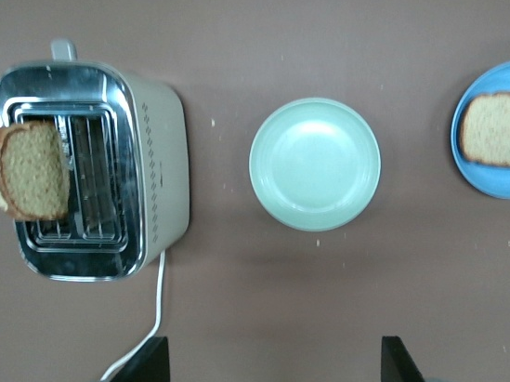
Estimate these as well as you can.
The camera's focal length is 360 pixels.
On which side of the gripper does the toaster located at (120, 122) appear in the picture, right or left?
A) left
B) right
A) left
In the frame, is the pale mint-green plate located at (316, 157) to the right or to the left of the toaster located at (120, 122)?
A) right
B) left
A) right
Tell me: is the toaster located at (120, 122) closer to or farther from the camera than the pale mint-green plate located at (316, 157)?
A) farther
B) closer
B) closer
